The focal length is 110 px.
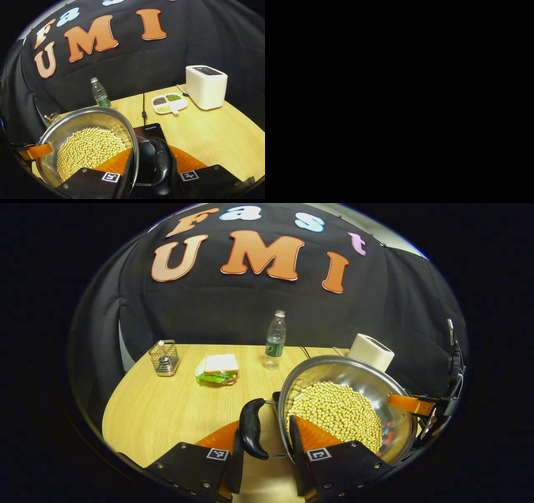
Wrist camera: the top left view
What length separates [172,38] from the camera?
0.53 m

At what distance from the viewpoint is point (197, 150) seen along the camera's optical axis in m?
0.21

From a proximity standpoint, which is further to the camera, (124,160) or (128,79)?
(128,79)

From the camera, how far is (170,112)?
405 millimetres

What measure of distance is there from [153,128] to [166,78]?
511 mm

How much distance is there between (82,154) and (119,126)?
0.12 m

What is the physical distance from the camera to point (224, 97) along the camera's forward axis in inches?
11.31

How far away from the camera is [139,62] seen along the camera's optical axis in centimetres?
62.0

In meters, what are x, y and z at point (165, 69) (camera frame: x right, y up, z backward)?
(0.219, 0.234, -0.649)

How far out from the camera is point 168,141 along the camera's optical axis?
28.1 cm

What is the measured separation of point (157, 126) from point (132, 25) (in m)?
0.65

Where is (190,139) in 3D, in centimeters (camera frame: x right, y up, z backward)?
(17.3, -13.7, -25.6)

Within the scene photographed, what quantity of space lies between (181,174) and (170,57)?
2.303 feet

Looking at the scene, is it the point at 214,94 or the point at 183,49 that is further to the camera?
the point at 183,49

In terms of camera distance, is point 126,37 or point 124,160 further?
point 126,37

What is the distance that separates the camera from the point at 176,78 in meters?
0.69

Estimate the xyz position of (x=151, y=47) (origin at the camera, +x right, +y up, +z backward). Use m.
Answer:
(0.109, 0.376, -0.567)

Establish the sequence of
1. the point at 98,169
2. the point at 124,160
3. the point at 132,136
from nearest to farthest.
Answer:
the point at 98,169
the point at 124,160
the point at 132,136

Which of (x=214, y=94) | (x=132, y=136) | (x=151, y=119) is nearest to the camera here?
(x=132, y=136)

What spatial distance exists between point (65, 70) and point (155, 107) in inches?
27.31

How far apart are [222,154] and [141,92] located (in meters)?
0.64

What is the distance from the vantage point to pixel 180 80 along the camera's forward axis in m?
0.70

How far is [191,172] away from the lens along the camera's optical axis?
0.06 meters
